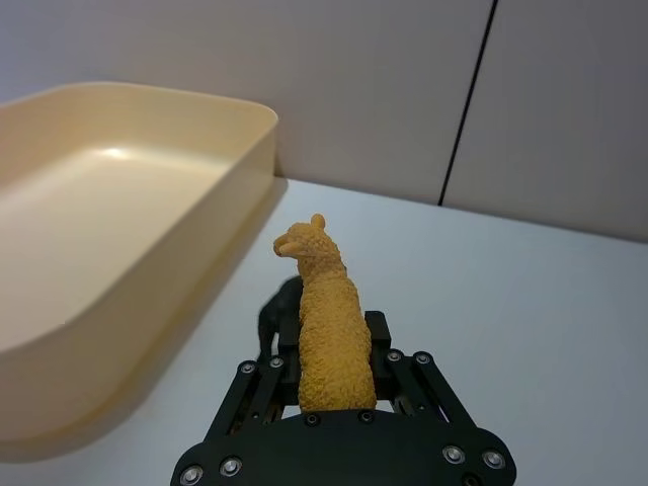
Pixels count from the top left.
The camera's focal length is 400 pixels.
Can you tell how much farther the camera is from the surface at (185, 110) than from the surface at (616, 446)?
201 millimeters

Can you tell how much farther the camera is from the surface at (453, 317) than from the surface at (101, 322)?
126 millimeters

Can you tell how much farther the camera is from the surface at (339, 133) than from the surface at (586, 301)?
89 millimeters

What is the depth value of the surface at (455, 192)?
448 millimeters

